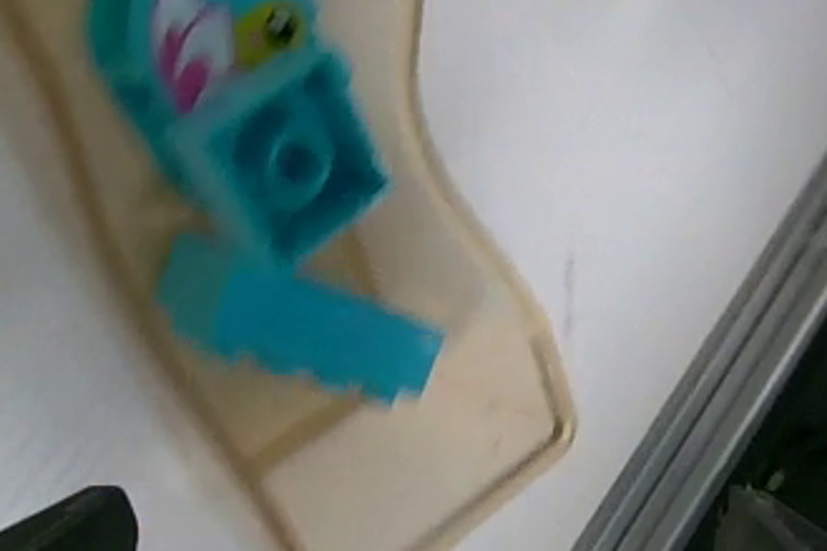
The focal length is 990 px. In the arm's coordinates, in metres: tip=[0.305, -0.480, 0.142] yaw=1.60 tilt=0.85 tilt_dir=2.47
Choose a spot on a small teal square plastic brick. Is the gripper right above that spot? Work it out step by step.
Small teal square plastic brick: at (240, 308)
Going straight down, the gripper lands at: (127, 366)
Gap right in the image ≈ 0.015 m
Gap up in the image ≈ 0.019 m
Image right, in the arm's axes = (cos(yaw), sin(yaw)) = (cos(1.60), sin(1.60)) = (-0.029, 1.000)
Image up, in the arm's axes = (-sin(yaw), cos(yaw)) = (-1.000, -0.029)
Move = gap right × image right + gap up × image up = 0.015 × (-0.029, 1.000) + 0.019 × (-1.000, -0.029) = (-0.019, 0.014) m
New position = tip + move = (0.305, -0.480) + (-0.019, 0.014) = (0.286, -0.466) m
Distance to move = √((-0.019)² + 0.014²) = 0.024 m
Lined up (within 0.02 m)? 0.024 ≥ 0.02, so no
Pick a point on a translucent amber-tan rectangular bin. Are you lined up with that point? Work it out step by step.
Translucent amber-tan rectangular bin: at (363, 494)
Going straight down, the gripper lands at: (127, 366)
Gap right in the image ≈ 0.069 m
Gap up in the image ≈ -0.049 m
Image right, in the arm's axes = (cos(yaw), sin(yaw)) = (cos(1.60), sin(1.60)) = (-0.029, 1.000)
Image up, in the arm's axes = (-sin(yaw), cos(yaw)) = (-1.000, -0.029)
Move = gap right × image right + gap up × image up = 0.069 × (-0.029, 1.000) + (-0.049) × (-1.000, -0.029) = (0.047, 0.070) m
New position = tip + move = (0.305, -0.480) + (0.047, 0.070) = (0.352, -0.410) m
Distance to move = √(0.047² + 0.070²) = 0.084 m
Lined up (within 0.02 m)? 0.084 ≥ 0.02, so no
